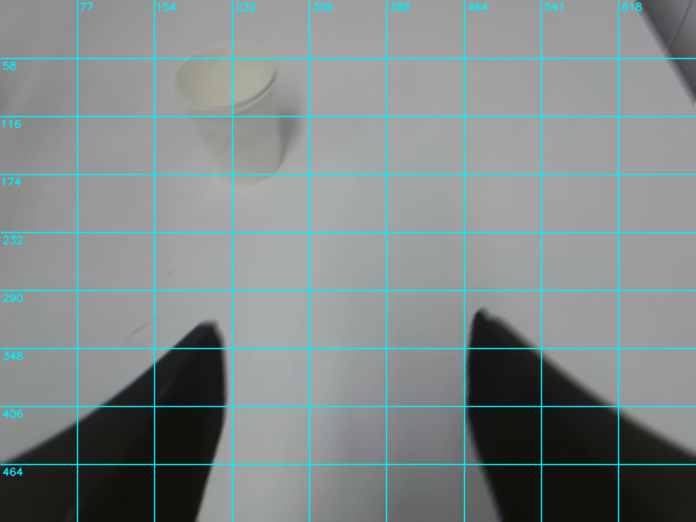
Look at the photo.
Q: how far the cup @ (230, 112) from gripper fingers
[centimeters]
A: 27.8
